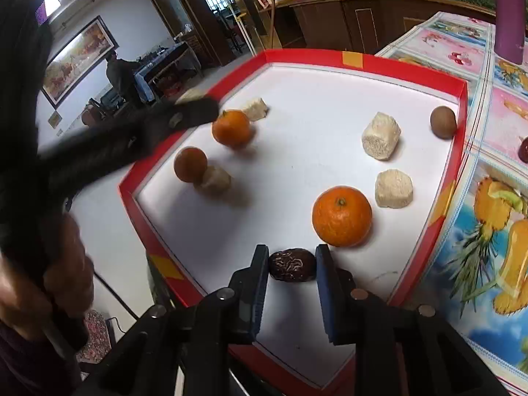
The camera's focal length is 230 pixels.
[request] Which is the closer of the two, the dark wrinkled date at (292, 264) or the red-rimmed tray at (322, 97)?
[reply] The dark wrinkled date
[request] The brown round fruit at (190, 165) and the orange at (342, 213): which of them is farther from the lens?
[reply] The brown round fruit
[request] For a 8cm opening, is the orange at (342, 213) narrow enough?
[reply] Yep
